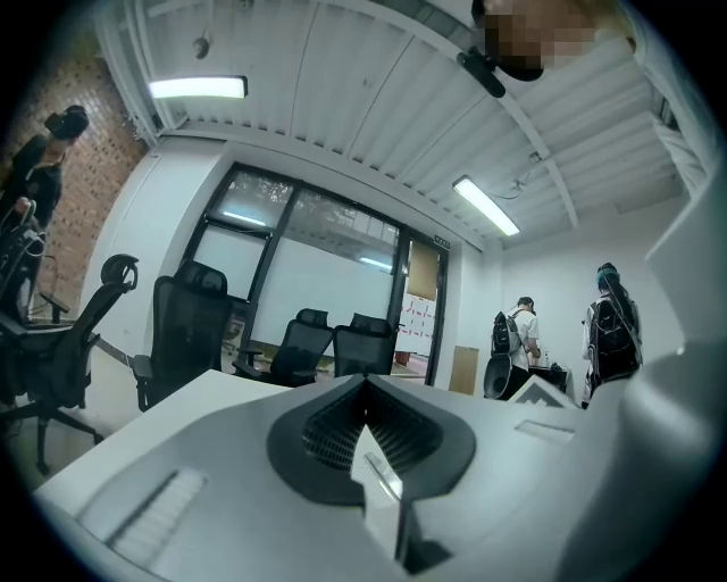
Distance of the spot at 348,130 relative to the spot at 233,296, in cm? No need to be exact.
approx. 204 cm
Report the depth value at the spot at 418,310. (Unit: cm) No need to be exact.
approx. 228 cm
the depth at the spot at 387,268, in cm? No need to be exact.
approx. 222 cm
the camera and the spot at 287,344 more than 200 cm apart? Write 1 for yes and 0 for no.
0
